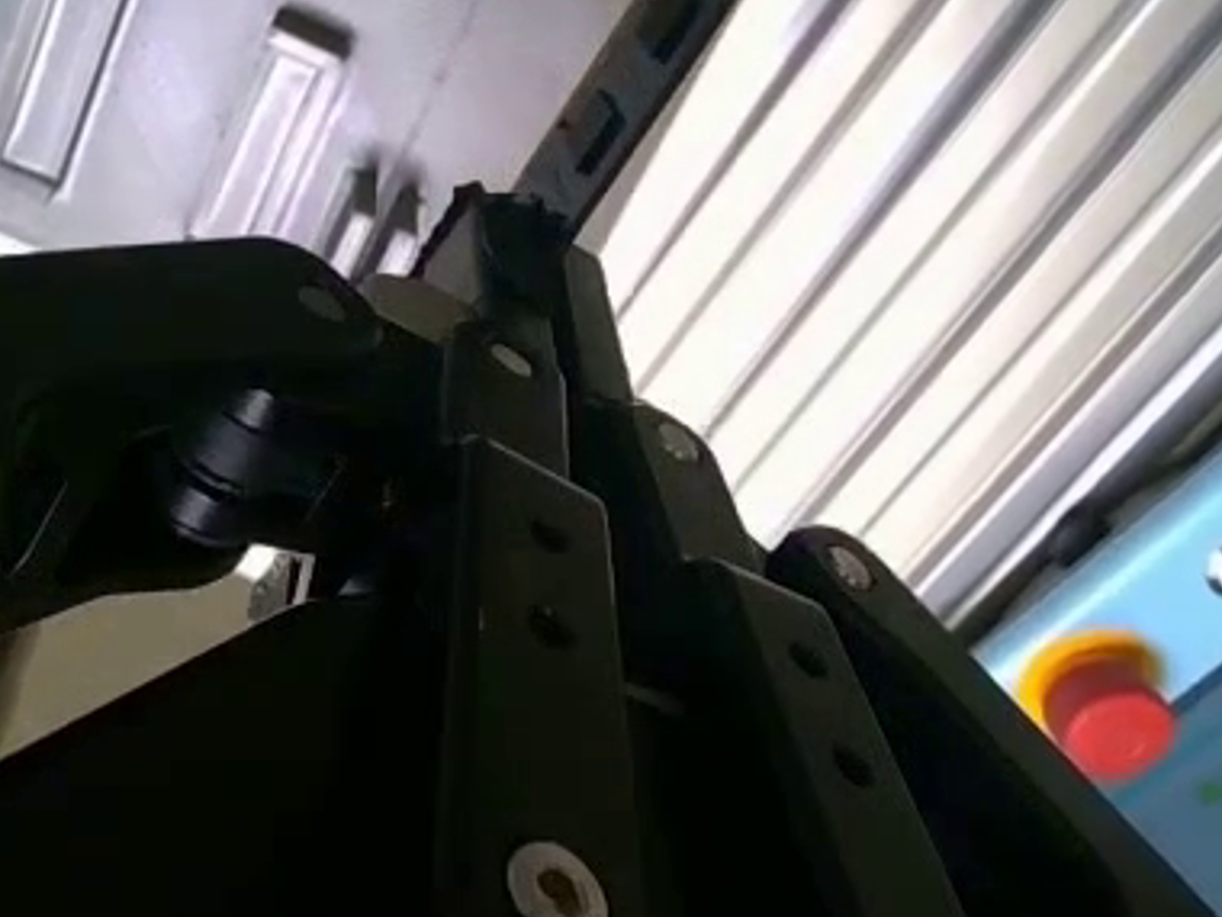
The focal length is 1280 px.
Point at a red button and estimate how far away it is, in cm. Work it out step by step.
Location: (1104, 715)
Edge pixels: (1075, 667), (1144, 772)
Size in the image = sqrt((1144 - 1075)**2 + (772 - 667)**2) = 126 px
Real size ~ 3.0 cm
Distance from the camera = focal length * real size / size in the image = 1280 * 3.0 / 126 = 30.5 cm
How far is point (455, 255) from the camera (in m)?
0.15
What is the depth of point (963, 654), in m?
0.11
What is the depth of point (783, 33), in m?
0.28
